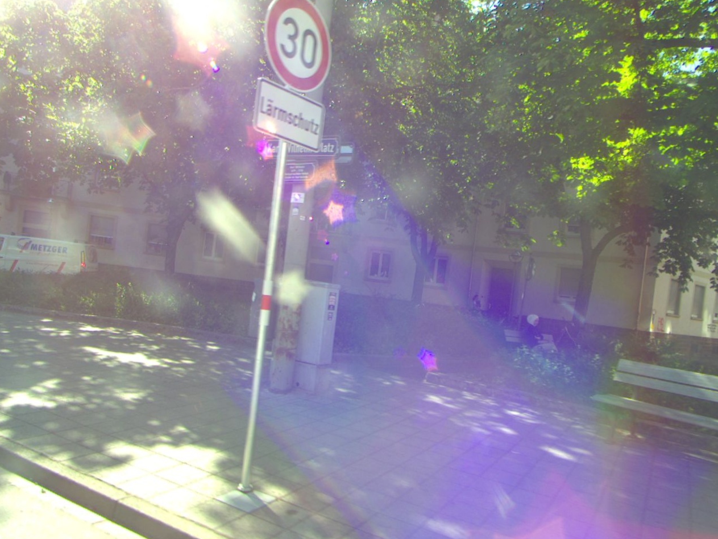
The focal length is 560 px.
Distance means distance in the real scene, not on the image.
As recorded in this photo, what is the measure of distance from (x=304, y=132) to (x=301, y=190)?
2924mm

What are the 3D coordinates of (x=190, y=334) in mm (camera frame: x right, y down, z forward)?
(-3112, 1150, 10277)

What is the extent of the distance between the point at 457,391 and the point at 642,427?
7.92 feet

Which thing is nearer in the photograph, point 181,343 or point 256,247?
point 181,343

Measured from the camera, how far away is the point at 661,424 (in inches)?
259

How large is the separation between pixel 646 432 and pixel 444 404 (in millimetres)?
2339

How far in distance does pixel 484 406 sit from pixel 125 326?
7.05m

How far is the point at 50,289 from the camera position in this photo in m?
12.1

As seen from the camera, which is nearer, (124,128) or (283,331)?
(283,331)

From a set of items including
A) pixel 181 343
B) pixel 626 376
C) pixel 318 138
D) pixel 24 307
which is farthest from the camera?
pixel 24 307

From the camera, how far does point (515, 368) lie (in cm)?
793

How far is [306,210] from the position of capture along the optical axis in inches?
267

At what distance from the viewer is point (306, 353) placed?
6.89 metres

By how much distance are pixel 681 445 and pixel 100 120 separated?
1039cm

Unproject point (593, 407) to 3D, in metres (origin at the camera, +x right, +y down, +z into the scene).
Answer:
(3.02, 1.70, 7.16)

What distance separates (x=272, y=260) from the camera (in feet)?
104

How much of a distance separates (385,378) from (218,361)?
250cm

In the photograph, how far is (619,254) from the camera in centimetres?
2552

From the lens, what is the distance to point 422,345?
36.0 feet

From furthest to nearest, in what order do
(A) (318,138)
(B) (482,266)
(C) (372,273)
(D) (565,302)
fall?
(C) (372,273)
(B) (482,266)
(D) (565,302)
(A) (318,138)

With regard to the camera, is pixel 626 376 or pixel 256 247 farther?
pixel 256 247

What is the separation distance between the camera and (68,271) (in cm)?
1966

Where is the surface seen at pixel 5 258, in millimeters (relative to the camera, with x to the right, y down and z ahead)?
(-12175, -375, 19296)
